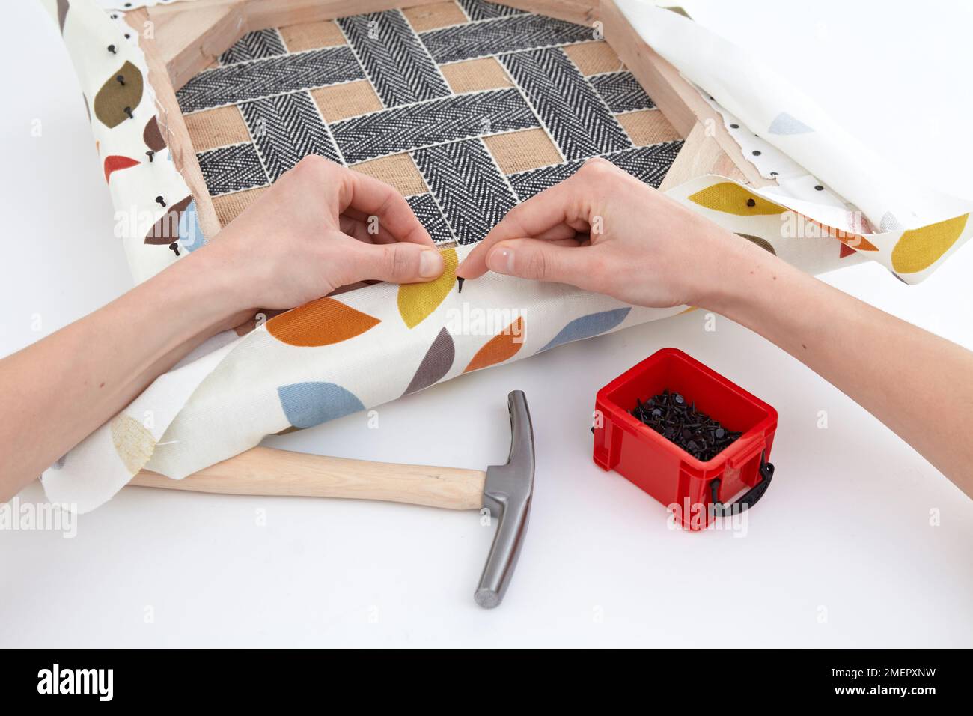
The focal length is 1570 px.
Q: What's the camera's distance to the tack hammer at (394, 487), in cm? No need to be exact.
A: 78 cm
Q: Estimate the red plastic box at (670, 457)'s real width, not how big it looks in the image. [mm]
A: 70 mm
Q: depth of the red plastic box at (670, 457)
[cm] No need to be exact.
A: 76 cm
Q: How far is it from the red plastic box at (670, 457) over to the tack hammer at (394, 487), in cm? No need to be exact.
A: 14 cm
